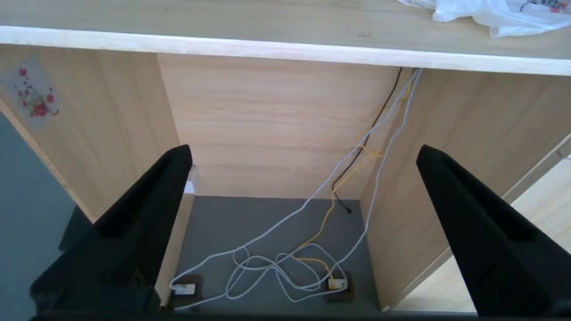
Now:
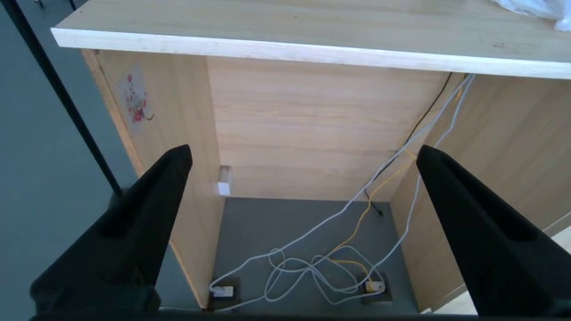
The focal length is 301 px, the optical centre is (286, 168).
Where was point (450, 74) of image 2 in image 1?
[400, 69]
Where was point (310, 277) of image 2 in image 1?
[272, 275]
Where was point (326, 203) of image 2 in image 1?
[294, 201]
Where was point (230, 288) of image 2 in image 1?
[192, 286]
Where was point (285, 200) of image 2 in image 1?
[254, 198]
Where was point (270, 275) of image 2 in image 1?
[233, 272]
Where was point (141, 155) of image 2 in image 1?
[47, 149]
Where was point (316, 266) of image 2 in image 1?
[279, 264]
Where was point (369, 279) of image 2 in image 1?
[331, 276]
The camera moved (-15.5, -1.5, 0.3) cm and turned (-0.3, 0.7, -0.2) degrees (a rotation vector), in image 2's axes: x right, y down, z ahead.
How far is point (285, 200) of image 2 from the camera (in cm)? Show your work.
Match in image 1: (254, 198)
Lens distortion: small
Without the rotation = (254, 198) rotated by (0.3, -0.7, 0.2) degrees = (250, 196)
Shift in x = 250 - 285 = -35 px
Pixels from centre = 250 - 286 = -36 px
Depth = (focal length × move right - pixels from centre × move ahead) / shift = (301 × (-15.5) - (-36) × 0.3) / (-35) = (-4665.5 - (-10.8)) / (-35) = -4654.7 / (-35) = 133.0 cm
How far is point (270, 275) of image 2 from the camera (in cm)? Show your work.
Match in image 1: (233, 272)
Lens distortion: small
Without the rotation = (233, 272) rotated by (0.3, -0.7, 0.2) degrees = (229, 270)
Shift in x = 229 - 270 = -41 px
Pixels from centre = 229 - 286 = -57 px
Depth = (focal length × move right - pixels from centre × move ahead) / shift = (301 × (-15.5) - (-57) × 0.3) / (-41) = (-4665.5 - (-17.1)) / (-41) = -4648.4 / (-41) = 113.4 cm
